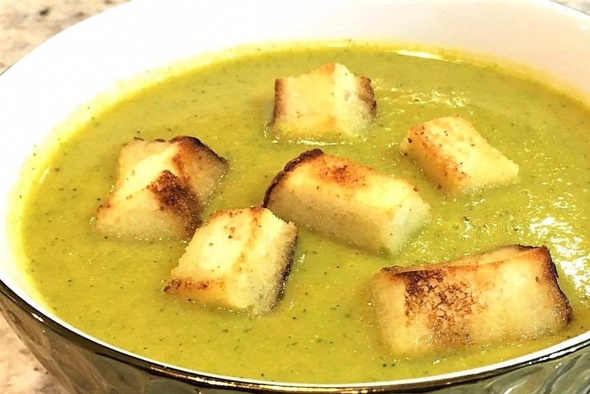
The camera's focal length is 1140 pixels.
> I'm curious how long the crouton located at column 470, row 301 is. Give it in millimetres.
30 millimeters
> What distance separates the crouton located at column 470, row 301 from the camera? Give it in millimetres.
184 millimeters
> dist the pale yellow-green broth located at column 332, row 275 to the crouton located at column 470, row 301? Give it in millimetres.
29 millimeters
